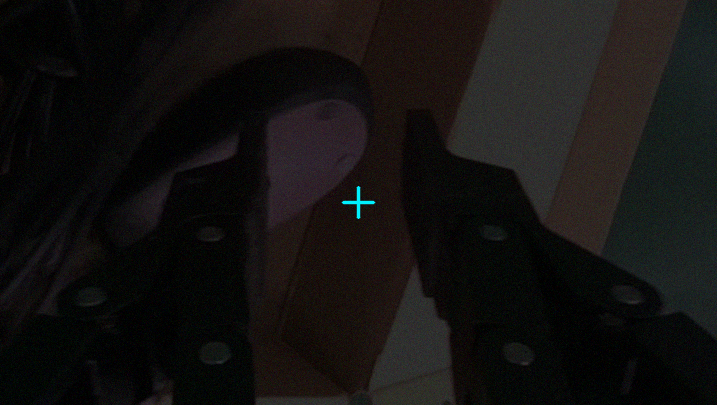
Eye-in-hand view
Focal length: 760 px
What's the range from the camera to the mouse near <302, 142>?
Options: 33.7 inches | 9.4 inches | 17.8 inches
9.4 inches
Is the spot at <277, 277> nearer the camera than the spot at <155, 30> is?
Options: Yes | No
No
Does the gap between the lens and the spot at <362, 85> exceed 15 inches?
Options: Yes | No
No
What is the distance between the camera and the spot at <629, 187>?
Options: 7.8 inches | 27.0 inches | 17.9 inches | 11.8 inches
17.9 inches
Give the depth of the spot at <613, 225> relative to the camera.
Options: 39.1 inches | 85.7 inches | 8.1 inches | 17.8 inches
17.8 inches
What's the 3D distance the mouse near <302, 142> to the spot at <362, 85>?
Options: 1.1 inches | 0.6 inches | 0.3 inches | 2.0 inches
1.1 inches
